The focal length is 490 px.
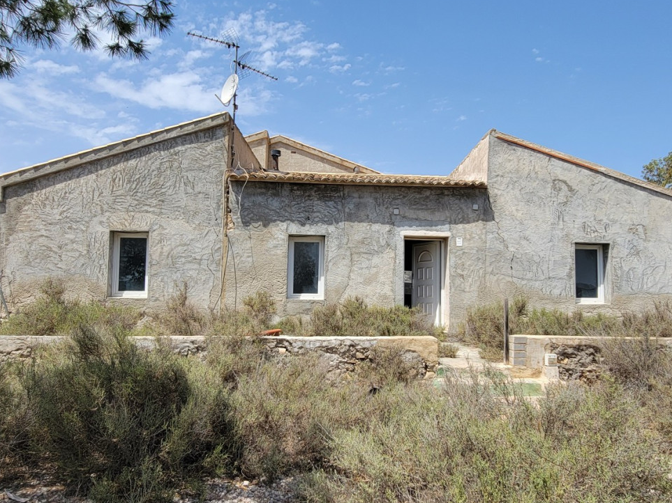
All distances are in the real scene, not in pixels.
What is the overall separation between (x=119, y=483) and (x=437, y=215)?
7.53 m

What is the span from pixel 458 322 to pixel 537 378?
296 centimetres

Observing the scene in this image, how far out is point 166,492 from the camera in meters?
3.40

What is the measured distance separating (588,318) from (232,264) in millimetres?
6650

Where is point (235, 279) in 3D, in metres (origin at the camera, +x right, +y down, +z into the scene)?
(-1.89, 0.54, 9.30)

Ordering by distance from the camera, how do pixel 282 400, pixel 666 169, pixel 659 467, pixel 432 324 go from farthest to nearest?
1. pixel 666 169
2. pixel 432 324
3. pixel 282 400
4. pixel 659 467

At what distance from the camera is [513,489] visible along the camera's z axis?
2.48 metres

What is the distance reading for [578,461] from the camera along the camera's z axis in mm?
2577

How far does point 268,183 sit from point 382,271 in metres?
2.79

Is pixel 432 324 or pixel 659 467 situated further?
pixel 432 324

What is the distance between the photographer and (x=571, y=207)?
9.72 m

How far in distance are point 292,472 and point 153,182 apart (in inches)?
276

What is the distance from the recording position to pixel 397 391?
4790 millimetres

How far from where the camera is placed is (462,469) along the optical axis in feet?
8.75

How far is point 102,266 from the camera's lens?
362 inches

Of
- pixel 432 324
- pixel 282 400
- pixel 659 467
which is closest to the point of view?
pixel 659 467

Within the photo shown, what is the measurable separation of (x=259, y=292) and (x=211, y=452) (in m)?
5.37

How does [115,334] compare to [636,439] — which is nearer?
[636,439]

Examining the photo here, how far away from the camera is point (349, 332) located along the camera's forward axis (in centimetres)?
699

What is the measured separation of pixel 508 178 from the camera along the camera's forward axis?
973 centimetres

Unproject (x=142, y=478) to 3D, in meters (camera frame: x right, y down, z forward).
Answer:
(-1.32, 1.55, 3.38)

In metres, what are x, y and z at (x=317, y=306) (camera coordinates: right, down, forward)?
(-0.34, 1.04, 9.23)
